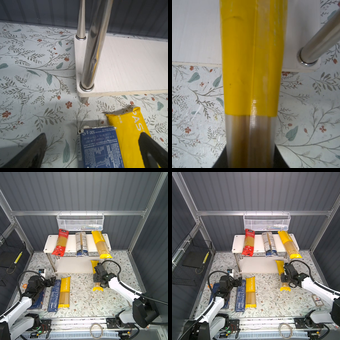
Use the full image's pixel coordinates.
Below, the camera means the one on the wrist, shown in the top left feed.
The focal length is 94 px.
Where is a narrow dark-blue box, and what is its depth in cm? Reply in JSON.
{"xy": [100, 148], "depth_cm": 16.6}
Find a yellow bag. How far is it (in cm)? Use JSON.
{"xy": [128, 130], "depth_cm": 19.7}
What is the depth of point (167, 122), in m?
0.254
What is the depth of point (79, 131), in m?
0.179
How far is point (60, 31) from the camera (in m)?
0.384
